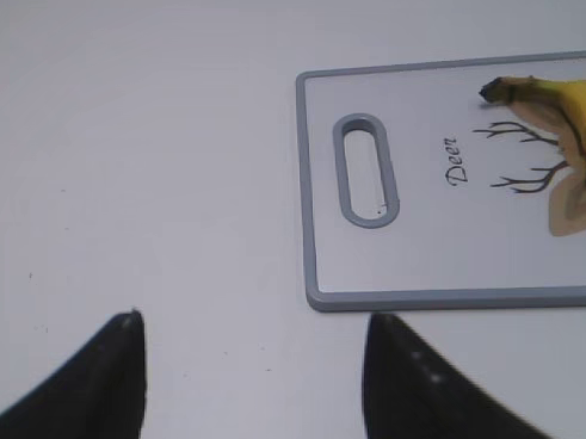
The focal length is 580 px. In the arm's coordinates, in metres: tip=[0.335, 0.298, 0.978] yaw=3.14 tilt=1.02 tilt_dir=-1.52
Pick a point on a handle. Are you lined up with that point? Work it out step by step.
Handle: pixel (359, 122)
Going straight down, the gripper lands: below the picture
Offset right in the picture ≈ 0.070 m
Offset up in the picture ≈ 0.286 m
Picture right, in the arm's axes = (cos(yaw), sin(yaw)) = (cos(3.14), sin(3.14)) = (-1.000, 0.002)
Picture up, in the arm's axes = (-sin(yaw), cos(yaw)) = (-0.002, -1.000)
Move = offset right × picture right + offset up × picture up = 0.070 × (-1.000, 0.002) + 0.286 × (-0.002, -1.000) = (-0.071, -0.286) m
Goal = tip + move = (0.335, 0.298) + (-0.071, -0.286) = (0.264, 0.012) m
Distance to move = √((-0.071)² + (-0.286)²) = 0.295 m
Lined up (within 0.02 m)? 0.295 ≥ 0.02, so no
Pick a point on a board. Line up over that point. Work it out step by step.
Board: pixel (486, 218)
Going straight down, the gripper lands: below the picture
Offset right in the picture ≈ 0.141 m
Offset up in the picture ≈ 0.184 m
Picture right, in the arm's axes = (cos(yaw), sin(yaw)) = (cos(3.14), sin(3.14)) = (-1.000, 0.002)
Picture up, in the arm's axes = (-sin(yaw), cos(yaw)) = (-0.002, -1.000)
Move = offset right × picture right + offset up × picture up = 0.141 × (-1.000, 0.002) + 0.184 × (-0.002, -1.000) = (-0.141, -0.184) m
Goal = tip + move = (0.335, 0.298) + (-0.141, -0.184) = (0.194, 0.114) m
Distance to move = √((-0.141)² + (-0.184)²) = 0.232 m
Lined up before the move (within 0.02 m)? 0.232 ≥ 0.02, so no
